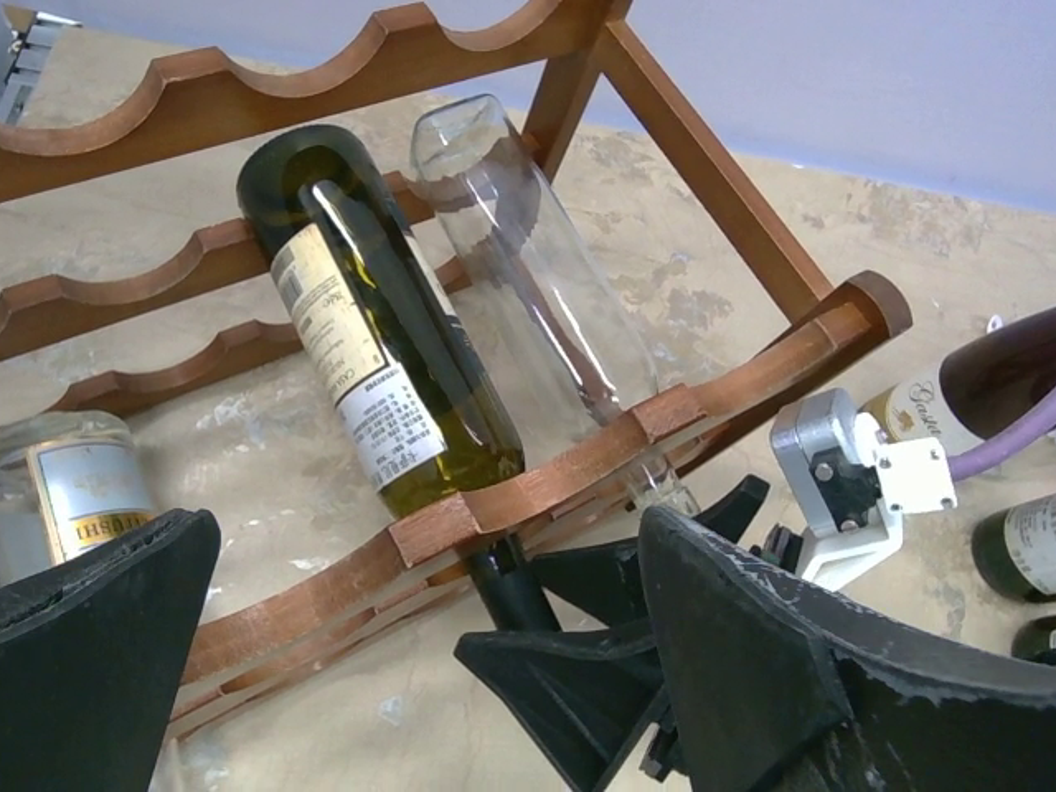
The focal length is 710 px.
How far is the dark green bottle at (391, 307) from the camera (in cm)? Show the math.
True size: about 6.9 cm
Edges: (307, 350), (437, 285)
Size in the image = sqrt((437 - 307)^2 + (350 - 285)^2) = 145 px
Depth = focal length * true size / size in the image = 710 * 6.9 / 145 = 33.8 cm
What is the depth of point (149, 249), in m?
0.53
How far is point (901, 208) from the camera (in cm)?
70.6
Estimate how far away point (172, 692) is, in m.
0.13
